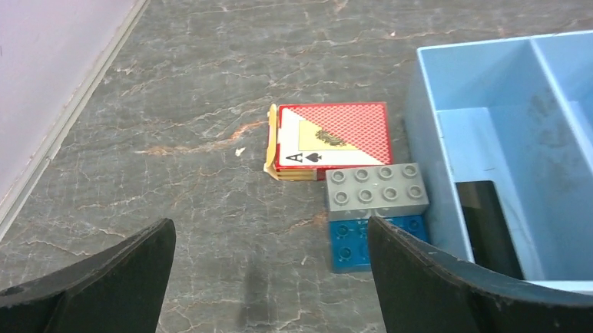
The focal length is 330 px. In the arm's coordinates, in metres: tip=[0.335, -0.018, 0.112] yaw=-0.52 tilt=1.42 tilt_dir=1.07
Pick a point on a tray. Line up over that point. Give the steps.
Tray: pixel (423, 115)
Spot straight below the gripper: (289, 283)
Error right in the picture ~ 0.099 m
Error up in the picture ~ 0.093 m
Picture right, in the arm's axes = (cos(yaw), sin(yaw)) = (cos(-0.52), sin(-0.52)) = (0.868, -0.497)
Picture up, in the arm's axes = (-sin(yaw), cos(yaw)) = (0.497, 0.868)
Move = error right * picture right + error up * picture up = 0.099 * (0.868, -0.497) + 0.093 * (0.497, 0.868) = (0.132, 0.032) m
New position = tip + move = (0.335, -0.018) + (0.132, 0.032) = (0.467, 0.014) m
Distance to move = sqrt(0.132**2 + 0.032**2) = 0.136 m
Lined up already (within 0.02 m)? 0.136 >= 0.02, so no
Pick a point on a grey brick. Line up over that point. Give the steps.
Grey brick: pixel (378, 191)
Spot straight below the gripper: (289, 283)
Error right in the picture ~ 0.064 m
Error up in the picture ~ 0.048 m
Picture right, in the arm's axes = (cos(yaw), sin(yaw)) = (cos(-0.52), sin(-0.52)) = (0.868, -0.497)
Picture up, in the arm's axes = (-sin(yaw), cos(yaw)) = (0.497, 0.868)
Move = error right * picture right + error up * picture up = 0.064 * (0.868, -0.497) + 0.048 * (0.497, 0.868) = (0.079, 0.010) m
New position = tip + move = (0.335, -0.018) + (0.079, 0.010) = (0.414, -0.008) m
Distance to move = sqrt(0.079**2 + 0.010**2) = 0.080 m
Lined up already (within 0.02 m)? 0.080 >= 0.02, so no
